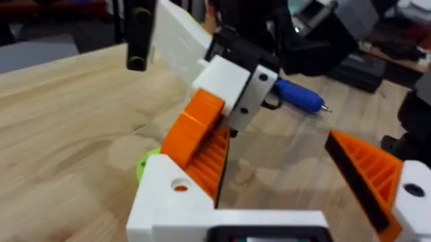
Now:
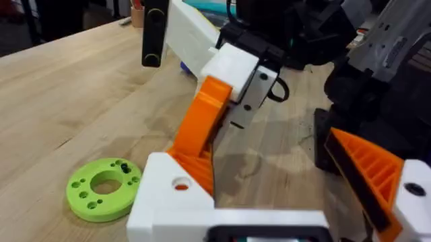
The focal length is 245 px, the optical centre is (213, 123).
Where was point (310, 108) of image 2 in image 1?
[378, 135]
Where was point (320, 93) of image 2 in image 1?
[391, 119]
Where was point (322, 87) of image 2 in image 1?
[395, 113]
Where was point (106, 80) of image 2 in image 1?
[177, 79]
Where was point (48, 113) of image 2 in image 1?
[126, 101]
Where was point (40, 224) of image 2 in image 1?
[111, 193]
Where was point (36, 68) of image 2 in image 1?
[121, 61]
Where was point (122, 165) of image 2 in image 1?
hidden
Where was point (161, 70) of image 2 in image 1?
hidden
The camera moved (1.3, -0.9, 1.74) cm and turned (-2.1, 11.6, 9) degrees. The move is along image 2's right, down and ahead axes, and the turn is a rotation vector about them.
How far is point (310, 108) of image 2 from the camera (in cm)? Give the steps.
Same point in image 1: (378, 135)
Lens distortion: small
Corrected for the turn = (378, 135) rotated by (2.1, -11.6, -9) degrees = (313, 106)
Disparity in x = 313 - 310 = 3 px, too small to triangulate
Estimated depth ≈ 57.6 cm
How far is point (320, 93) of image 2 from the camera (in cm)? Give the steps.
Same point in image 1: (391, 119)
Lens distortion: small
Corrected for the turn = (391, 119) rotated by (2.1, -11.6, -9) degrees = (322, 90)
Disparity in y = 90 - 93 = -3 px, too small to triangulate
Estimated depth ≈ 65.1 cm
